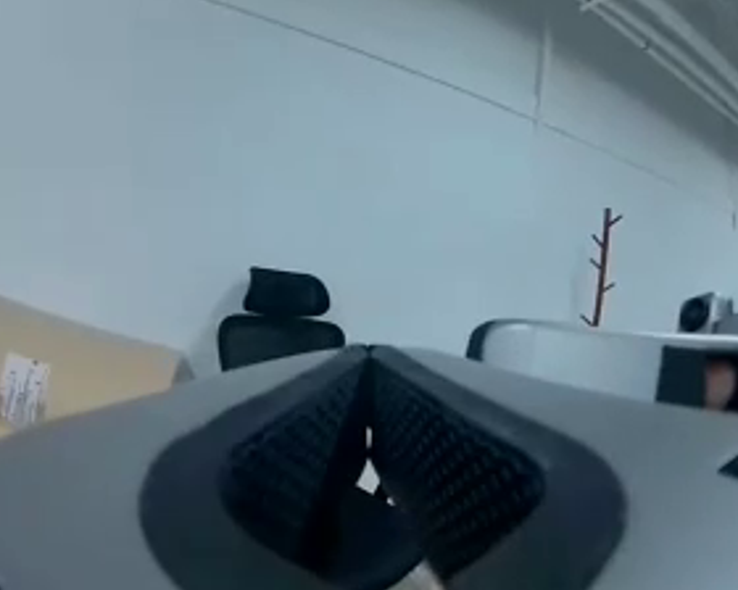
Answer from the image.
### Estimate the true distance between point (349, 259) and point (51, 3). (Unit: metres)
1.594 metres

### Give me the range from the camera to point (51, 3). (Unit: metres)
0.999 metres

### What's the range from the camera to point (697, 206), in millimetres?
2396 millimetres

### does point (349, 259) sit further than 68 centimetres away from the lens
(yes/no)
yes

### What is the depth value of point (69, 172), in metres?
1.185 metres

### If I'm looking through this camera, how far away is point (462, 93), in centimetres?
163.0 centimetres

